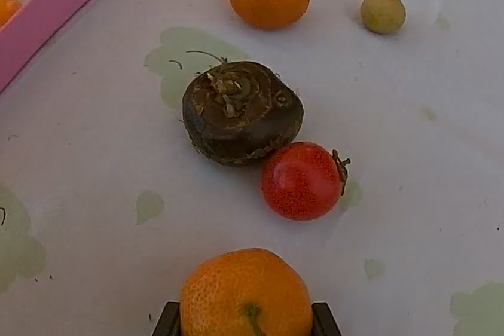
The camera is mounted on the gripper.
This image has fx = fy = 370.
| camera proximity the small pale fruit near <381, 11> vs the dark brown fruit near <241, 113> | The dark brown fruit |
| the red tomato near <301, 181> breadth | 1 in |
